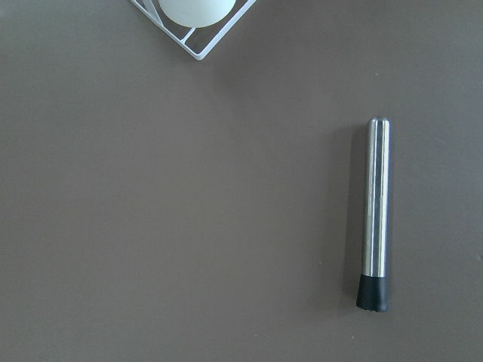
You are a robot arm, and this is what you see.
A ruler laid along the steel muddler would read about twenty-one centimetres.
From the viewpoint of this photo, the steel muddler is thirty-eight centimetres away.
